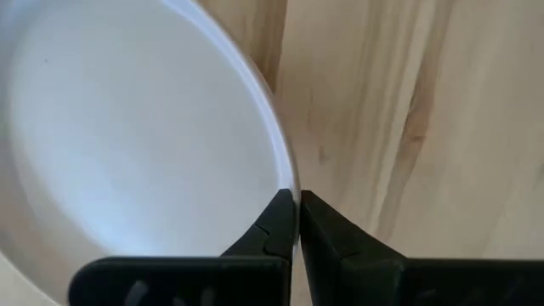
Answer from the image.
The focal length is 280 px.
Prompt: So which is further, the spot at (243,238) or the pale plate at (127,144)? Tell me briefly.
Response: Probably the pale plate at (127,144).

Prompt: Please tell me whether the spot at (420,87) or the spot at (46,73) is farther from the camera. Answer in a sentence.
Response: The spot at (420,87) is the more distant one.

Prompt: Which one is farther, camera-wise: the spot at (434,190) or the spot at (129,42)? Answer in a sentence.
Response: The spot at (434,190) is the farther one.

Prompt: Please tell me the depth of the spot at (458,204) as seen from the camera. Answer in a sentence.
Response: The camera is 20.0 centimeters from the spot at (458,204).

Prompt: What's the distance to the spot at (439,246) from the camera position? Answer in a sentence.
Response: I'd say 21.0 centimeters.

Prompt: Can you estimate how far the spot at (420,87) is from the pale plate at (127,144)? Tell me briefly.
Response: Straight line: 18.0 centimeters.

